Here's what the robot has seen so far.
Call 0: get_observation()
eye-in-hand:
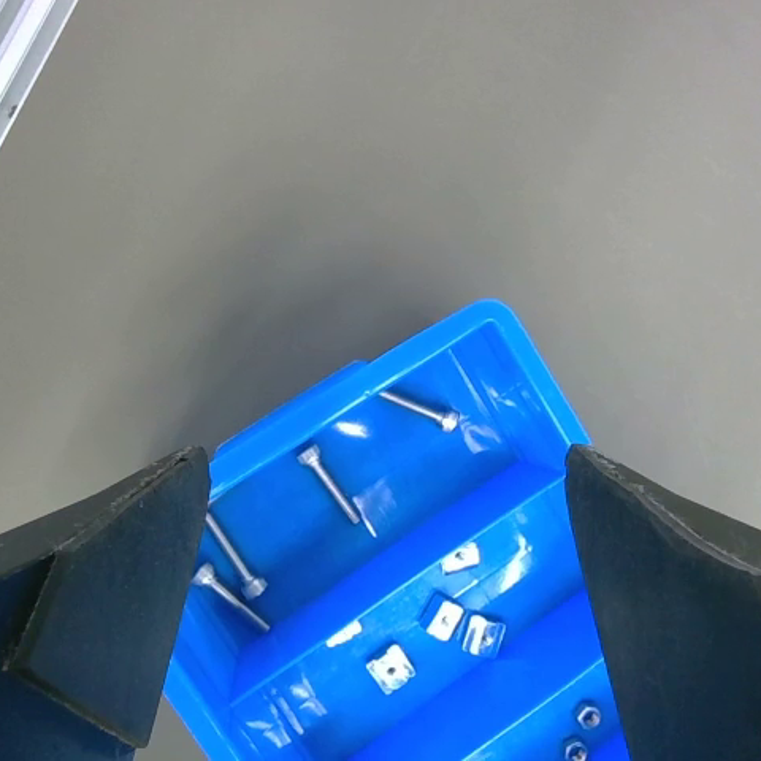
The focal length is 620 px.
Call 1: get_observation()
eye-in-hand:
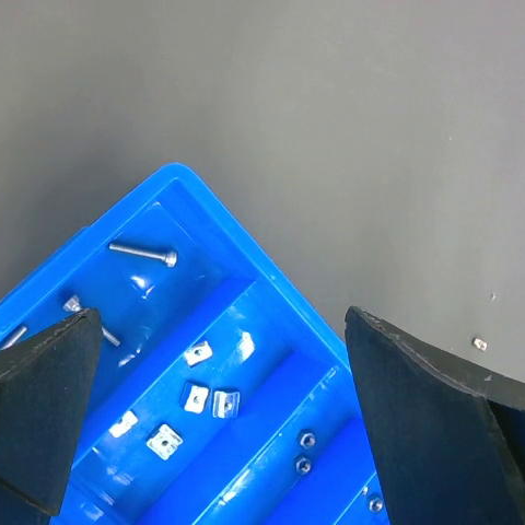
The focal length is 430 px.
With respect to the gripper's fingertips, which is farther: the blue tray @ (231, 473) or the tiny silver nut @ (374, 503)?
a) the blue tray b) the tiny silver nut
b) the tiny silver nut
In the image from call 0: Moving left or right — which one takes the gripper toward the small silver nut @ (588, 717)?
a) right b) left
a) right
